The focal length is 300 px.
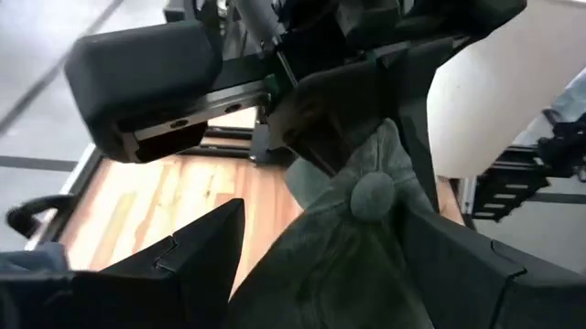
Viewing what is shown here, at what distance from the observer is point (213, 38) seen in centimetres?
8.5

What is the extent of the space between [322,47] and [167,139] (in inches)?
2.77

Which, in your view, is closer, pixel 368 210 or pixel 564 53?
pixel 368 210

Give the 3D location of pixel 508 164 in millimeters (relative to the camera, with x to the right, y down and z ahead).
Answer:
(470, -4, 645)

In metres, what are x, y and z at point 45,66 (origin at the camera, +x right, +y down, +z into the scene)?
(-1.794, -0.725, 2.108)

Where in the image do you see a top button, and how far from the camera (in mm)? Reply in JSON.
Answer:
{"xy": [371, 196], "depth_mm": 102}

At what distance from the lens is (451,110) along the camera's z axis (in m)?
0.355

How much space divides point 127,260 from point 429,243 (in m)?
0.077

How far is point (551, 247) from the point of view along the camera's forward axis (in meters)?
1.484

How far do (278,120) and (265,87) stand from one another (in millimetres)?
13

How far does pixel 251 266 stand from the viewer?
49.1cm

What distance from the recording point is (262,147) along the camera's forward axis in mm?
621

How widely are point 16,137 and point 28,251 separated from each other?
193.8 centimetres

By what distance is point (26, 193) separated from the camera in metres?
1.466

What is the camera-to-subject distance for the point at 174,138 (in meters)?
0.121

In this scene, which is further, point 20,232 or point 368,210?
point 20,232

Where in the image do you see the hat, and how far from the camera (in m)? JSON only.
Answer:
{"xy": [339, 266], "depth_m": 0.102}

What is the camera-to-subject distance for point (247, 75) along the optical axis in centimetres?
10.9

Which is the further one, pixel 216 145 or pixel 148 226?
pixel 216 145
